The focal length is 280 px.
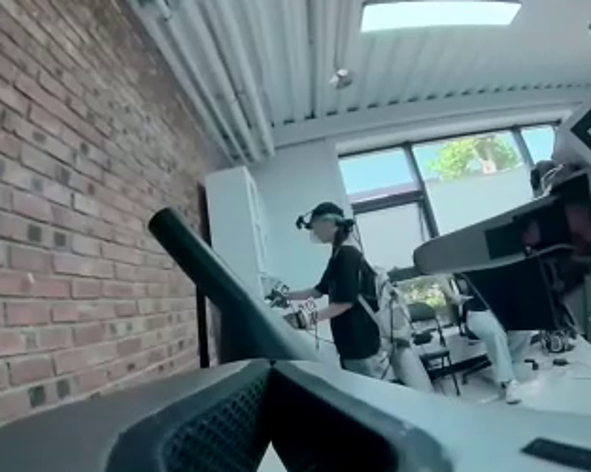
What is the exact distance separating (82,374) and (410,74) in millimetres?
3283

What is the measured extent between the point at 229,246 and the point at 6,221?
1.214m

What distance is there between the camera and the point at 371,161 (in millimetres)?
3309

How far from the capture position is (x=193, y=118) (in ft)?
6.028

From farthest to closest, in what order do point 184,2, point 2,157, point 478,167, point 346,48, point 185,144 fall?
1. point 478,167
2. point 346,48
3. point 185,144
4. point 184,2
5. point 2,157

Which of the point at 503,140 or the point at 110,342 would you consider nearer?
the point at 110,342

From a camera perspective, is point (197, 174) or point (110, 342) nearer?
point (110, 342)

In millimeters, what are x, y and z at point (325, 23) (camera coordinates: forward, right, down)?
(1809, 254, -1567)

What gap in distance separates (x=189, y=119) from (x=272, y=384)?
76.86 inches

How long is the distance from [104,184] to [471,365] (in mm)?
3106

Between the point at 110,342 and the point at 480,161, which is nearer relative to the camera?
the point at 110,342

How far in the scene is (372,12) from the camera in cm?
137.4

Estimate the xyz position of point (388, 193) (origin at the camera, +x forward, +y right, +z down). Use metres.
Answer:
(3.224, 1.070, -0.483)

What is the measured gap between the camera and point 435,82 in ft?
8.940

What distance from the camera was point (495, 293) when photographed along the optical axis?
196mm

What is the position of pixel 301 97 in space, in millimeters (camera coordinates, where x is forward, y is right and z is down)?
(2671, 74, -1386)

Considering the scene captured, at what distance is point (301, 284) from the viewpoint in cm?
277.7

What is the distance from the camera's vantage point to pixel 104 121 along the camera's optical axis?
79.5 centimetres

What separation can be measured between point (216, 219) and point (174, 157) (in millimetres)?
436

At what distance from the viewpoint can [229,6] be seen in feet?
3.830

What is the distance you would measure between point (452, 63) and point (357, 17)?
130.4 cm

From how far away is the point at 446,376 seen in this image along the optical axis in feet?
7.900

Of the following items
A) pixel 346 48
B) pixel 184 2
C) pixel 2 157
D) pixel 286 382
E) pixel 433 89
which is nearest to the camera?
pixel 286 382
